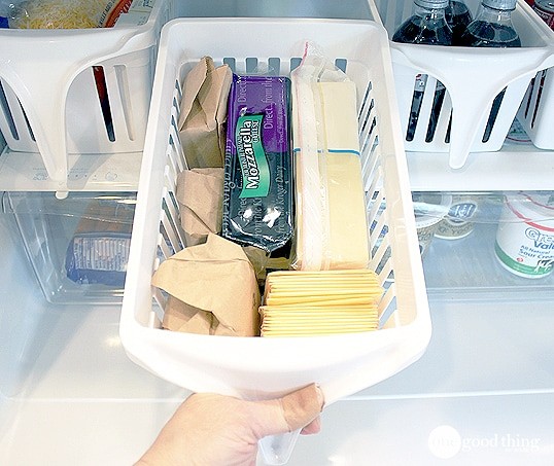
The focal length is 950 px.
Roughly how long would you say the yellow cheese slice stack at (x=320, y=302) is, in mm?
78 mm
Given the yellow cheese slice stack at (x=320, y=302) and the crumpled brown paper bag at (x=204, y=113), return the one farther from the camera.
the crumpled brown paper bag
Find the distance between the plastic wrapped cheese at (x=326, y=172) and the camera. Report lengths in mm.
667 mm
